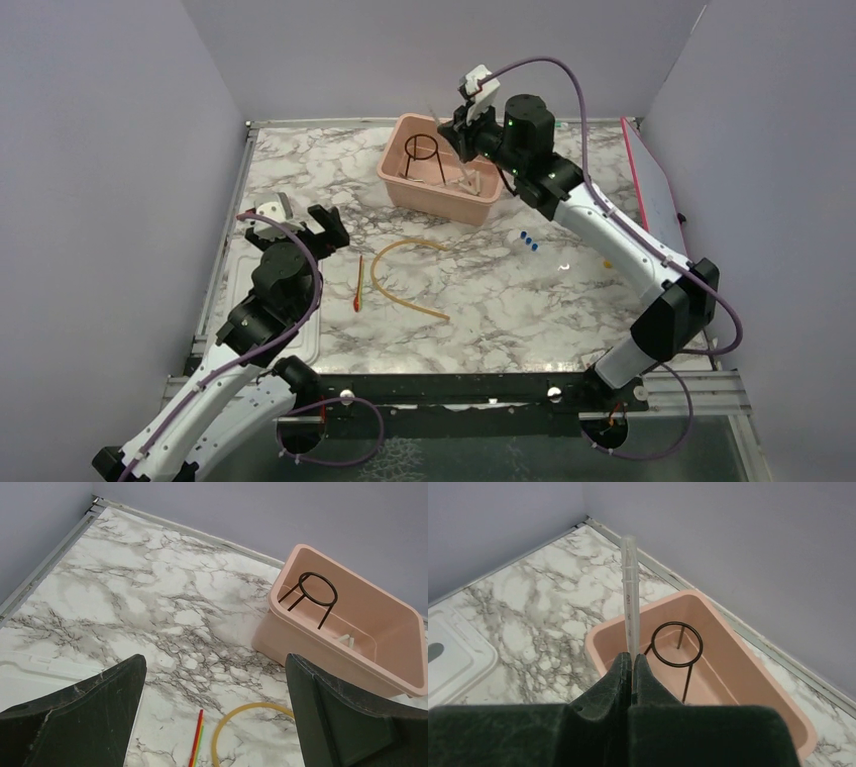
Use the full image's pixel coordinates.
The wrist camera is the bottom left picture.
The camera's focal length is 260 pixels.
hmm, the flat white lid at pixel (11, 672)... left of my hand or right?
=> left
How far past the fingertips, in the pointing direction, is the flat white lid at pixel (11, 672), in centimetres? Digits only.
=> 9.7
